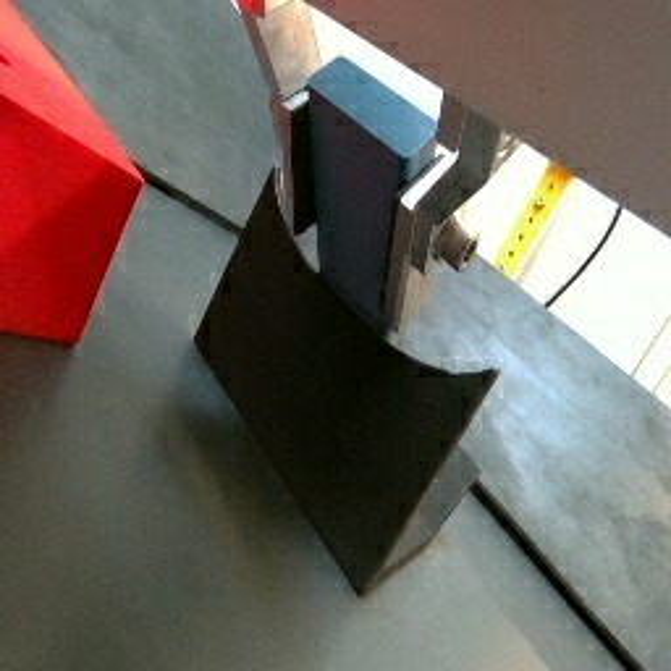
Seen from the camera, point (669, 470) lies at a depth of 35.2 cm.
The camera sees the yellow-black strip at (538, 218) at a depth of 52.4 cm.
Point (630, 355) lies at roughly 46.1 cm from the camera.
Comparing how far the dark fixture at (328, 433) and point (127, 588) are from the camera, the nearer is point (127, 588).
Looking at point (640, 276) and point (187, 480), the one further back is point (640, 276).
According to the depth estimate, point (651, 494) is 34.0 cm from the camera.
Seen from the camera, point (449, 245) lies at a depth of 10.9 cm.
